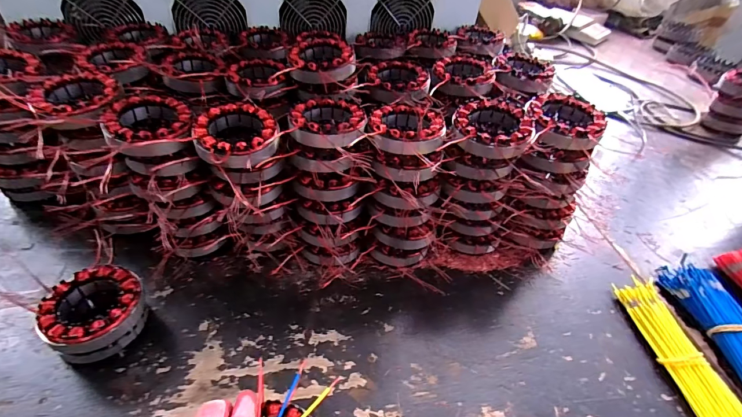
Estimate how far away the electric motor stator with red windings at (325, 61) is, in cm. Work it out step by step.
Edge pixels: (288, 61), (355, 61)
Physical size ≈ 8.7 cm
Size in the image = 355 − 288 = 67 px
Focal length ≈ 360 px
Distance from the camera = focal length × physical size / size in the image = 360 × 8.7 / 67 = 46.7 cm
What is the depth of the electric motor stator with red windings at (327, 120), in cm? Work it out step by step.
Edge pixels: (288, 122), (367, 122)
Physical size ≈ 9.0 cm
Size in the image = 367 − 288 = 79 px
Distance from the camera = focal length × physical size / size in the image = 360 × 9.0 / 79 = 41.0 cm
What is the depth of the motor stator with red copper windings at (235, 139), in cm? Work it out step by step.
Edge pixels: (192, 135), (279, 135)
Physical size ≈ 9.4 cm
Size in the image = 279 − 192 = 87 px
Distance from the camera = focal length × physical size / size in the image = 360 × 9.4 / 87 = 38.9 cm
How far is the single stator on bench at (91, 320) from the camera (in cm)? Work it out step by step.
Edge pixels: (35, 313), (148, 313)
Physical size ≈ 11.7 cm
Size in the image = 148 − 35 = 113 px
Distance from the camera = focal length × physical size / size in the image = 360 × 11.7 / 113 = 37.3 cm
